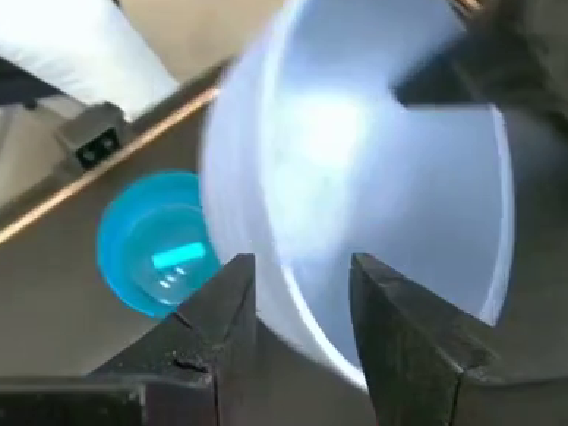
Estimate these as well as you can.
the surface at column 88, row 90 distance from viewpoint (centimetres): 75.2
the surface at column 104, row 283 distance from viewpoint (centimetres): 39.8
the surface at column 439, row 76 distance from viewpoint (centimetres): 21.2
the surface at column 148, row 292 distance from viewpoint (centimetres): 39.8
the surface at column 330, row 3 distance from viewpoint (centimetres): 17.9
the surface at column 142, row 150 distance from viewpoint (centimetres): 44.5
